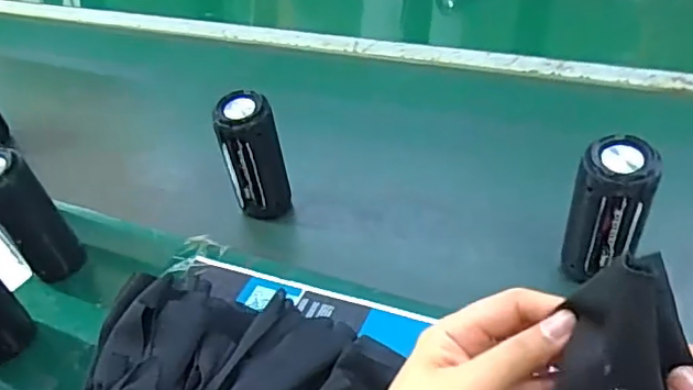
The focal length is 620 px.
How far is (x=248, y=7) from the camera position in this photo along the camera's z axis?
1.669m

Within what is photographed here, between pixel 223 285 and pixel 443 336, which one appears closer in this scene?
pixel 443 336

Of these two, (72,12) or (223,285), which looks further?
(72,12)

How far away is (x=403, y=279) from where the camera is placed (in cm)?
62.5

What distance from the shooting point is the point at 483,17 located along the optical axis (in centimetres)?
124.3

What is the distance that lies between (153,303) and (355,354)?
15.7cm

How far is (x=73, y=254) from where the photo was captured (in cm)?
66.1

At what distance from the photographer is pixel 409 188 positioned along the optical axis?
2.445ft

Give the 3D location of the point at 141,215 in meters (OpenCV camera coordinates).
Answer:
(-0.258, 0.027, 0.772)

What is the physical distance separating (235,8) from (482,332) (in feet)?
4.936

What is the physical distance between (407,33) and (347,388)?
41.95 inches

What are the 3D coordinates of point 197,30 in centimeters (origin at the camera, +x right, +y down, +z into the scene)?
(-25.9, -28.4, 109.1)

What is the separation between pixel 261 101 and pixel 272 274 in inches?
7.04

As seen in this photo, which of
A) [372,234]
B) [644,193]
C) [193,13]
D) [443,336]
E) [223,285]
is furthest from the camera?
[193,13]

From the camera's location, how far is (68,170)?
873mm

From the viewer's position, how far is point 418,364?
30.5cm

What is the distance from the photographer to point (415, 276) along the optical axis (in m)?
0.629

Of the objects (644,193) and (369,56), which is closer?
(644,193)

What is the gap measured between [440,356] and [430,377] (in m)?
0.013

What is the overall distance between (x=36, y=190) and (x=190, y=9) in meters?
1.126

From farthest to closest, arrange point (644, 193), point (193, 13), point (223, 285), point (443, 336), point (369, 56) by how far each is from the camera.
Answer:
point (193, 13)
point (369, 56)
point (223, 285)
point (644, 193)
point (443, 336)

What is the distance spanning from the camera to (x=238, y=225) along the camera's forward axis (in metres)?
0.709

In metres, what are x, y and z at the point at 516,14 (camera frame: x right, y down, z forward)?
(0.332, -0.350, 1.248)
